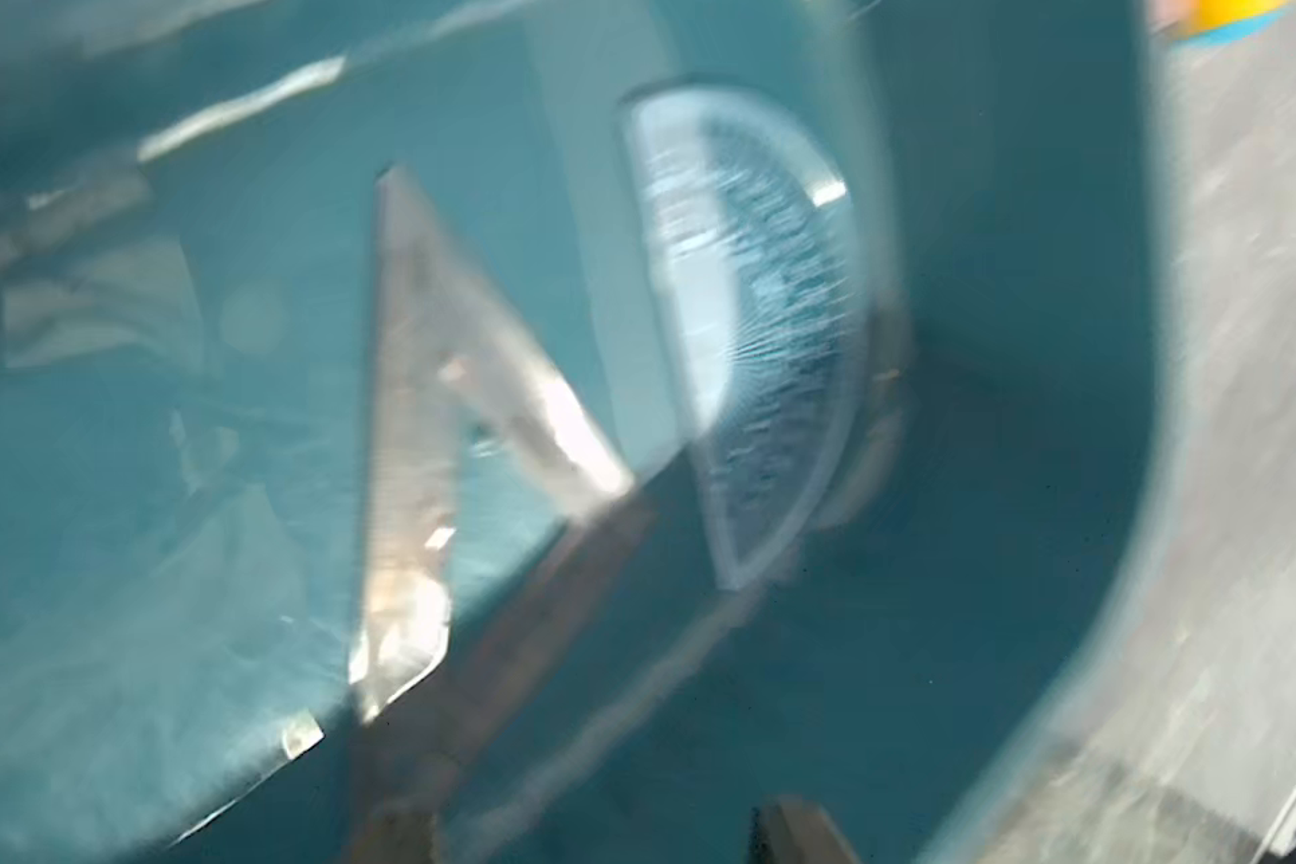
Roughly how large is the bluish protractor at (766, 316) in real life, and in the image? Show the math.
Real span ≈ 10.0 cm
Opposite edges: (721, 86), (807, 523)
Span in the image = sqrt((807 - 721)^2 + (523 - 86)^2) = 445 px
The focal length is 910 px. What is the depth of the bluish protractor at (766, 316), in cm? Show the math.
Distance from the camera = focal length * real span / span in the image = 910 * 10.0 / 445 = 20.4 cm
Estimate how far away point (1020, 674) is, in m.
0.176
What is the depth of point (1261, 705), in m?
0.460
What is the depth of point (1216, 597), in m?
0.398
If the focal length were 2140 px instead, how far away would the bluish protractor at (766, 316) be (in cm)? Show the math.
Distance from the camera = focal length * real span / span in the image = 2140 * 10.0 / 445 = 48.1 cm
